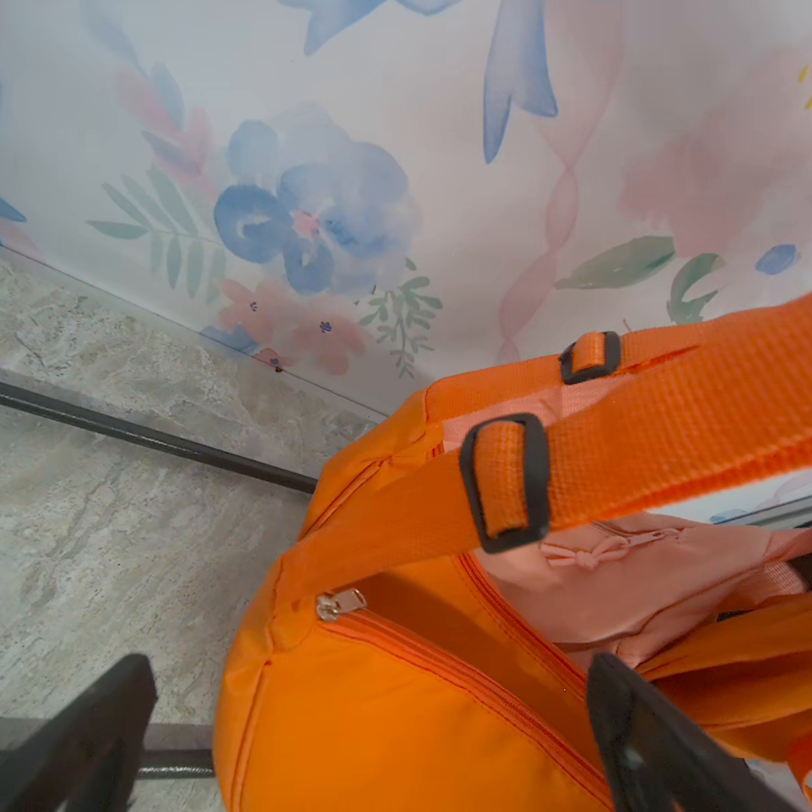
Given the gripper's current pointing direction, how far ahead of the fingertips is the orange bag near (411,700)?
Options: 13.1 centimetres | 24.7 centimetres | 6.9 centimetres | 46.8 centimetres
6.9 centimetres
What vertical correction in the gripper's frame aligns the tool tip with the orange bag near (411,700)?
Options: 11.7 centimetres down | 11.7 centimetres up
11.7 centimetres down
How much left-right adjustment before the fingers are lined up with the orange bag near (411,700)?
1.8 centimetres right
